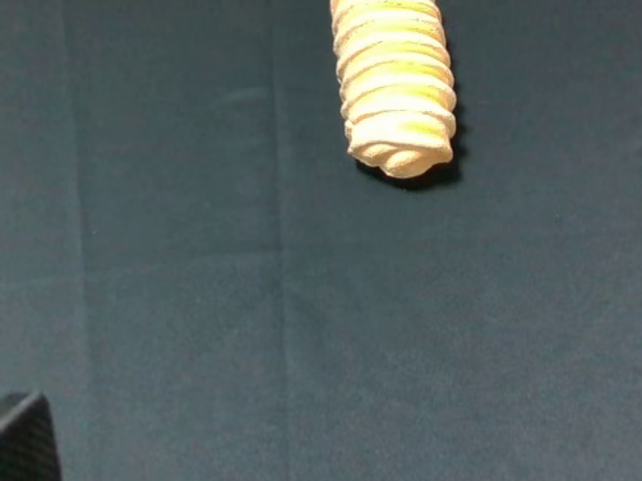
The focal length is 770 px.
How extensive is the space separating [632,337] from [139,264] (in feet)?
0.844

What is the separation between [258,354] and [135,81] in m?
0.196

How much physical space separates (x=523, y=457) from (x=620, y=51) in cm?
25.2

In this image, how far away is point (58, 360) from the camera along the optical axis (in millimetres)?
398

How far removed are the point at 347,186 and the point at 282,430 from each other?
14.3 cm

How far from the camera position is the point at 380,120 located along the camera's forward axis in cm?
40.3

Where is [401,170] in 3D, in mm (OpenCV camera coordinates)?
(43, -38, 415)

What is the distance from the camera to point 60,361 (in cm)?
39.8

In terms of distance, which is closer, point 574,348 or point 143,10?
point 574,348

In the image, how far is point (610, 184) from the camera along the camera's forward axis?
1.391 ft

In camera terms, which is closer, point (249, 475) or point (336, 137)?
point (249, 475)

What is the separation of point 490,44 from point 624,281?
16.9 cm

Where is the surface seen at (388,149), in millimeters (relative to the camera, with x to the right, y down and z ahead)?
(35, -48, 405)

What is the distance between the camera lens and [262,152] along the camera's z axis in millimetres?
452

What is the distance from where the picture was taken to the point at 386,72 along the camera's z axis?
1.336 feet

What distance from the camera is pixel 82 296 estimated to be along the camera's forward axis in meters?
0.418

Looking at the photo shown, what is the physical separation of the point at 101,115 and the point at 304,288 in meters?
0.170

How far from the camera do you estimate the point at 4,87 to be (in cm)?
48.5

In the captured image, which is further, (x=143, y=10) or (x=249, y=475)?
(x=143, y=10)

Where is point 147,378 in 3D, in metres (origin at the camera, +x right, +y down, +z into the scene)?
(-0.086, 0.069, 0.389)

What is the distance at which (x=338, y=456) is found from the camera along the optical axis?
0.359m
